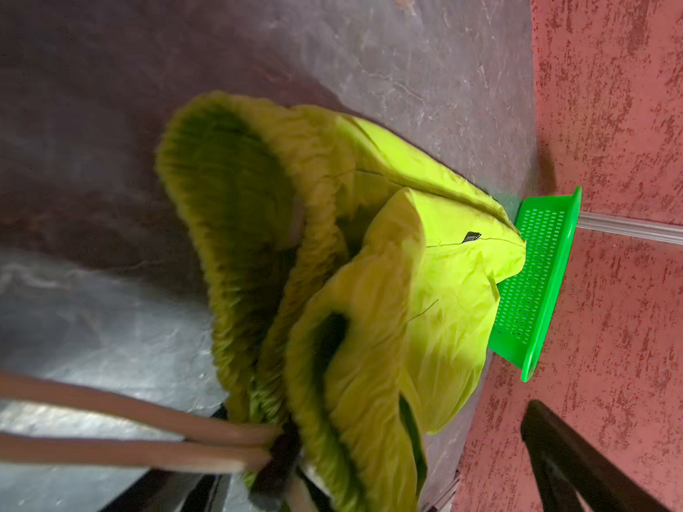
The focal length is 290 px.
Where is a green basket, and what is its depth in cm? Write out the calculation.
Position in the image: (547, 216)
Opposite edges: (508, 360), (554, 196)
Size in pixels = √((554 - 508)² + (360 - 196)²) = 170 px
Real size ≈ 30.9 cm
Depth = focal length · real size / size in pixels = 290 · 30.9 / 170 = 52.7 cm
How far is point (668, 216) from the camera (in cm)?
69.3
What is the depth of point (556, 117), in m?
0.57
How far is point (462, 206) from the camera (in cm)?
28.1
